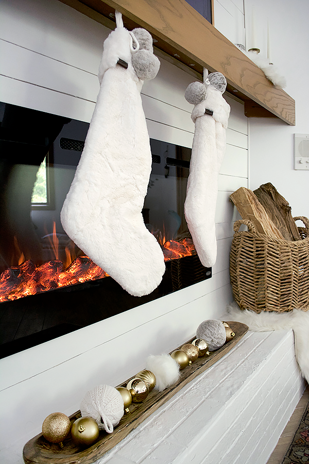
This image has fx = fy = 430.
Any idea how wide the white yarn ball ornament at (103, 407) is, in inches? About 3.5 in.
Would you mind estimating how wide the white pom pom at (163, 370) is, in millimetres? About 77 mm.
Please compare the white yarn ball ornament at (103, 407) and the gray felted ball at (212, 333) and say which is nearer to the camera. The white yarn ball ornament.
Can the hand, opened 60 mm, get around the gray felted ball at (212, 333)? Nope.
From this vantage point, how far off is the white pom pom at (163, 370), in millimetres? About 1017 mm.
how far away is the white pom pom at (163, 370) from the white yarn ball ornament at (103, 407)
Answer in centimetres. About 20.3 cm.
